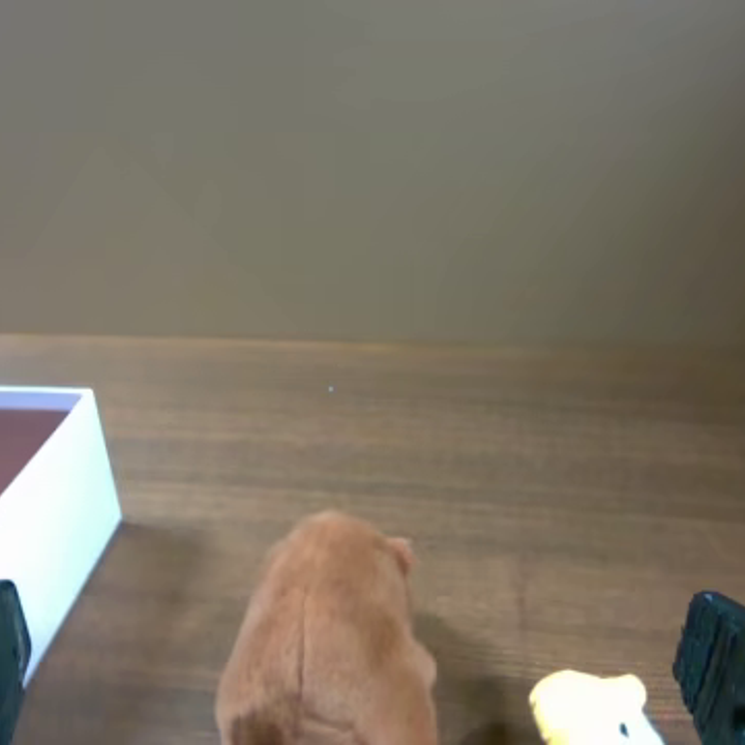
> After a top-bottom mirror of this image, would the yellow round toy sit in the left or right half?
Right
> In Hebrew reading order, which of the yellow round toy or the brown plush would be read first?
The yellow round toy
